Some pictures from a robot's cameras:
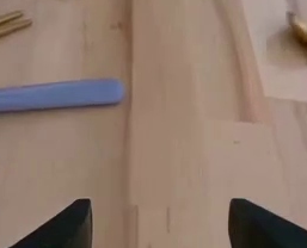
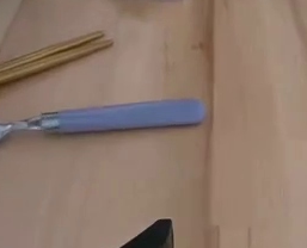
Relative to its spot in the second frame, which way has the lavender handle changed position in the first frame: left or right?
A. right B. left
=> B
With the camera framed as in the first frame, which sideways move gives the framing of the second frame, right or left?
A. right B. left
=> B
